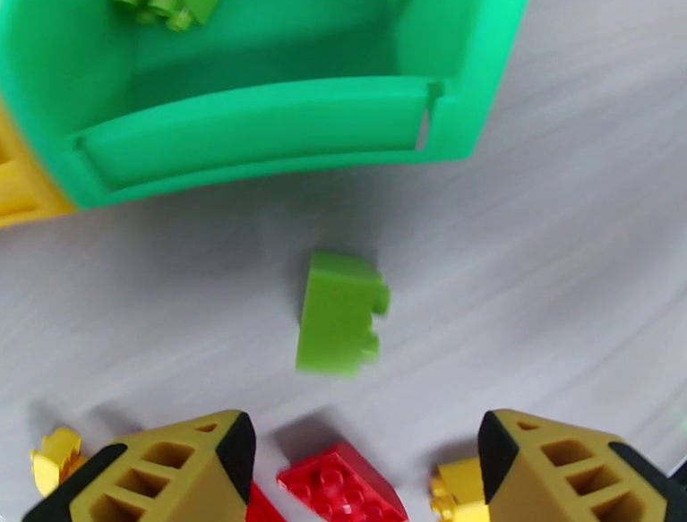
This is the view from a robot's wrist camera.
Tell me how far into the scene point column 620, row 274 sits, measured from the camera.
I'd say 14.1 cm.

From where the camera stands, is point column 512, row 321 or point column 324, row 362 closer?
Point column 324, row 362 is closer to the camera.

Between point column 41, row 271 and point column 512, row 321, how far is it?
Just about 20.3 cm.

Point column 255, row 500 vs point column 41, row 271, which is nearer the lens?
The closer one is point column 41, row 271.

